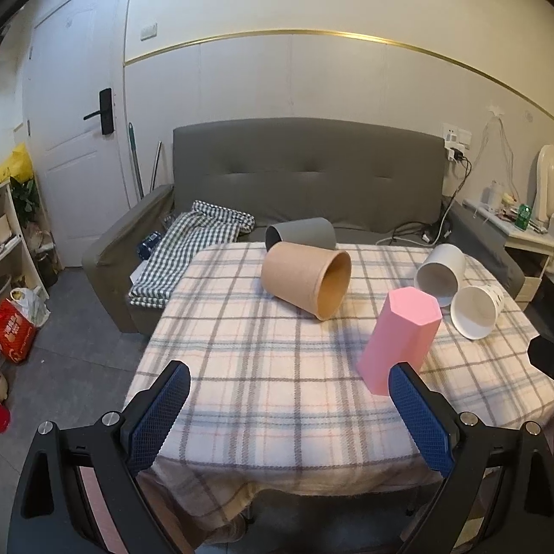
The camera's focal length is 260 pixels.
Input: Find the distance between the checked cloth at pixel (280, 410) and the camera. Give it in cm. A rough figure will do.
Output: 23 cm.
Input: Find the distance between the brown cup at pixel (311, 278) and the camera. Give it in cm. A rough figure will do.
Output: 28 cm.
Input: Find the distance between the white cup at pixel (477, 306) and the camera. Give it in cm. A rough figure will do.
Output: 29 cm.
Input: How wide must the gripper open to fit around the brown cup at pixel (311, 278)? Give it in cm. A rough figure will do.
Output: 7 cm.
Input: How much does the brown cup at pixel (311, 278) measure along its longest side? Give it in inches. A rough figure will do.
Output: 5 in.
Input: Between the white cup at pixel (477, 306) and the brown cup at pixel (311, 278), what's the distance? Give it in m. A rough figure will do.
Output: 0.24 m.
